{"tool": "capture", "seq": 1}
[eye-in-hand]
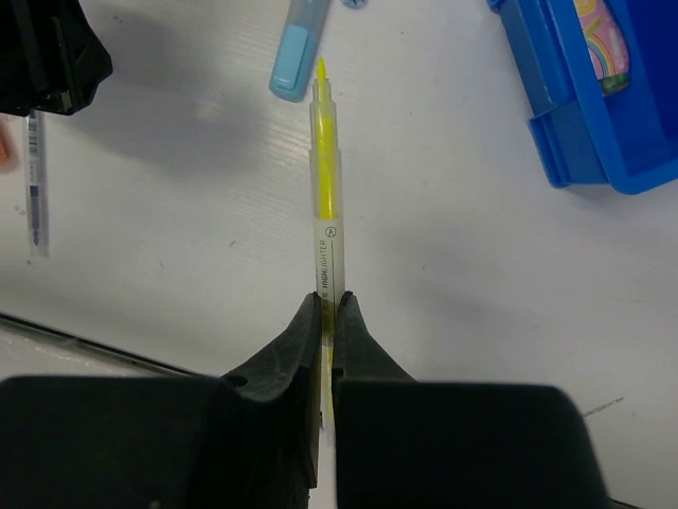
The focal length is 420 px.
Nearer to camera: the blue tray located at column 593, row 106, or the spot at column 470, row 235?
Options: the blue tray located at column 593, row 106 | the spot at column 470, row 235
the blue tray located at column 593, row 106
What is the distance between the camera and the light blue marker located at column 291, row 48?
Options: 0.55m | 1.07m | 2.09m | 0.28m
0.28m
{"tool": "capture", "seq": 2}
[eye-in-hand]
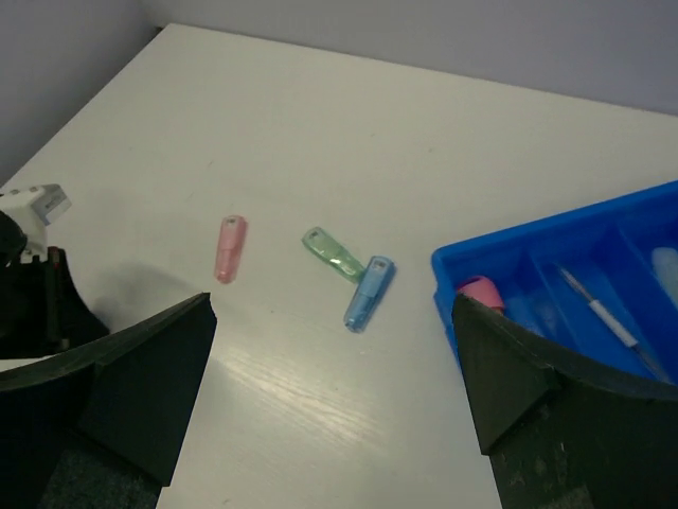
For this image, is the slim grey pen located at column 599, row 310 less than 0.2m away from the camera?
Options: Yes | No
No
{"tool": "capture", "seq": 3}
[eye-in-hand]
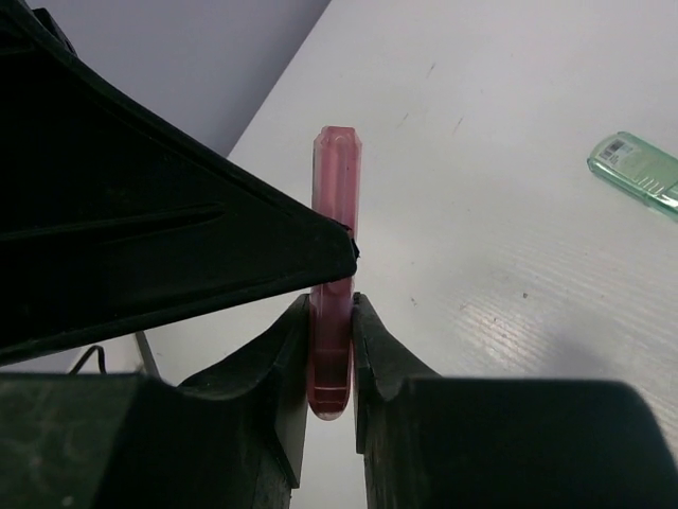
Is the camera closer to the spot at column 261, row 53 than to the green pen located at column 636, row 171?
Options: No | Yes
No
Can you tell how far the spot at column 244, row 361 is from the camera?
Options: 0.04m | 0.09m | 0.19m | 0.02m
0.09m
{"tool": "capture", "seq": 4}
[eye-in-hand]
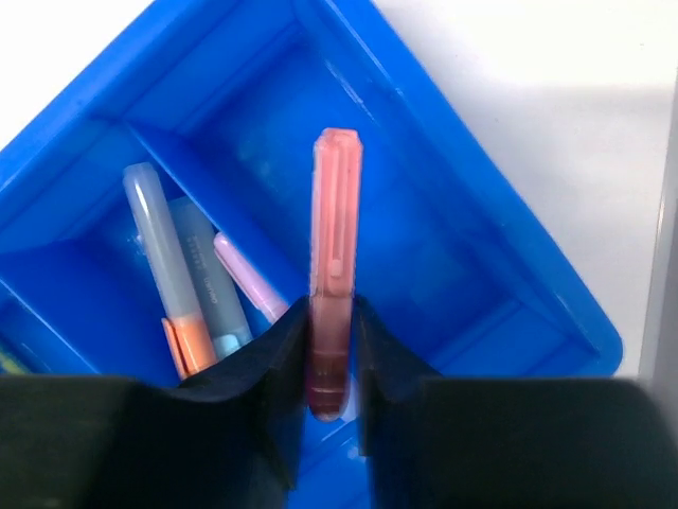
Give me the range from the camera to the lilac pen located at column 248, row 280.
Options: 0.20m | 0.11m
0.20m
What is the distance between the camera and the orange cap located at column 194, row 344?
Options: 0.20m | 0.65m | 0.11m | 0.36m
0.20m
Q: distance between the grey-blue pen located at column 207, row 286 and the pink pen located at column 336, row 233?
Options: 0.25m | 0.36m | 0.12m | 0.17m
0.12m
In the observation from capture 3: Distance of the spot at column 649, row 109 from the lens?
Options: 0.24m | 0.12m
0.24m
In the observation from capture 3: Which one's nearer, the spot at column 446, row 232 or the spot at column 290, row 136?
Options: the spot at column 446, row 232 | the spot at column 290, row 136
the spot at column 446, row 232
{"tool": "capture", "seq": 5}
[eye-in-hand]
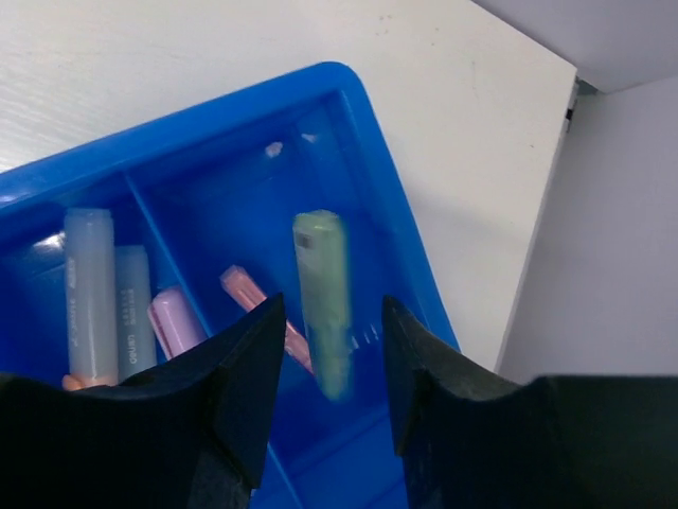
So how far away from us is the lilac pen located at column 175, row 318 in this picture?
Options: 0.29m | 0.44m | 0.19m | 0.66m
0.19m
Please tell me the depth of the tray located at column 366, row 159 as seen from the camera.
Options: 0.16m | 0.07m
0.16m
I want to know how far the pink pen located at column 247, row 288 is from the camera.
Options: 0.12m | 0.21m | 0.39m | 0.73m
0.21m
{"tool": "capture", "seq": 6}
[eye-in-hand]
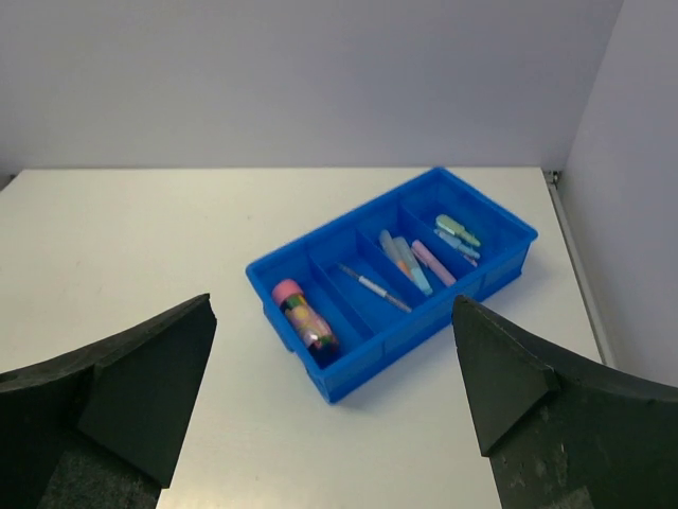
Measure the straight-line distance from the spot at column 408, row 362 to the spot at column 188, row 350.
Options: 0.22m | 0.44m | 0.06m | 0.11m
0.44m
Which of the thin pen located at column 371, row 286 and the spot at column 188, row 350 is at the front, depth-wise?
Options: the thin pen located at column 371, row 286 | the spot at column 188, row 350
the spot at column 188, row 350
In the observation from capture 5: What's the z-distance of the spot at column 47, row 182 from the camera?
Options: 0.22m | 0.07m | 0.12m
0.12m
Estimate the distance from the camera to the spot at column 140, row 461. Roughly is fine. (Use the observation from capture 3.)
0.04m
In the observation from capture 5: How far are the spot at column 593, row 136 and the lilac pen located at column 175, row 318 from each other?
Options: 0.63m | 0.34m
0.34m
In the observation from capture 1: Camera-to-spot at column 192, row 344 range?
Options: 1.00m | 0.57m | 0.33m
0.33m
